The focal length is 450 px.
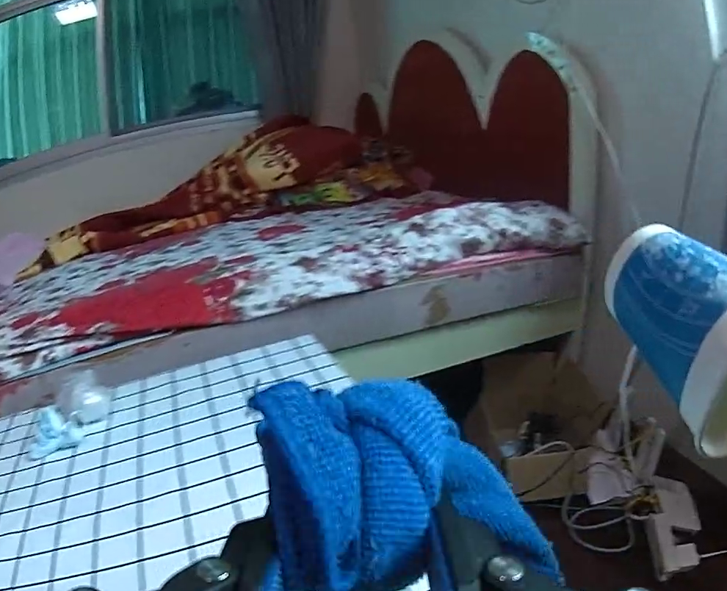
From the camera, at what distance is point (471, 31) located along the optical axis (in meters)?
1.243

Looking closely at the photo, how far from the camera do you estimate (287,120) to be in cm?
175.7

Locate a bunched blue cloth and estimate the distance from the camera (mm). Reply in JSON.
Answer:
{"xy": [365, 481], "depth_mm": 83}

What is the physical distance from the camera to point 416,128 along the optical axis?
5.190 feet

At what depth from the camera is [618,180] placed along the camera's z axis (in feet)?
2.920

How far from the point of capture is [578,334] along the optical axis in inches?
41.64

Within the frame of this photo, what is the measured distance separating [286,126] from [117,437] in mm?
1551

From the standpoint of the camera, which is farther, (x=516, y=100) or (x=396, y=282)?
(x=516, y=100)

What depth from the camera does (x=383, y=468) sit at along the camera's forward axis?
0.084m

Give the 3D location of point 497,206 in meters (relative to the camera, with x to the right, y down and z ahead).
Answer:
(0.289, -0.199, 0.942)

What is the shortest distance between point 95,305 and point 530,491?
0.905 m

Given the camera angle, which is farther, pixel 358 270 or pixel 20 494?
pixel 358 270

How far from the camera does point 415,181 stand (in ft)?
5.121

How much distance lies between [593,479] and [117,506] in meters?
0.904

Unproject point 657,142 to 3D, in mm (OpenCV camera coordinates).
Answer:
(613, -351, 769)

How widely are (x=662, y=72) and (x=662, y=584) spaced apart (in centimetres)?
100.7

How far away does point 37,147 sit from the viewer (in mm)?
1667

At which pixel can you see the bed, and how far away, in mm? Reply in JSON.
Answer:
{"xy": [299, 253], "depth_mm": 811}

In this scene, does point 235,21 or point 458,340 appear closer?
point 458,340
